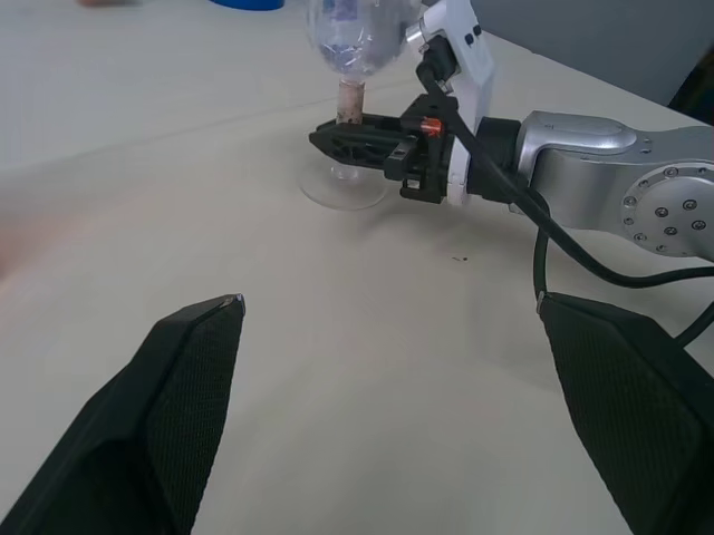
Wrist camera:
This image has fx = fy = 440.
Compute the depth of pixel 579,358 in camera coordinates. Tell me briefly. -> In camera coordinates, pixel 579,358 has a depth of 8.6 cm.
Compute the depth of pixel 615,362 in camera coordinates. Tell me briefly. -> In camera coordinates, pixel 615,362 has a depth of 7.4 cm.
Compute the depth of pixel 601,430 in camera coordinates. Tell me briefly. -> In camera coordinates, pixel 601,430 has a depth of 7.9 cm.
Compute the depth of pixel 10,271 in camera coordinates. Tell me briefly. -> In camera coordinates, pixel 10,271 has a depth of 22.9 cm.
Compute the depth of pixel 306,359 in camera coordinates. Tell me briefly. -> In camera coordinates, pixel 306,359 has a depth of 22.0 cm.
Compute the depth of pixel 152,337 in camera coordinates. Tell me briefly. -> In camera coordinates, pixel 152,337 has a depth of 7.5 cm.
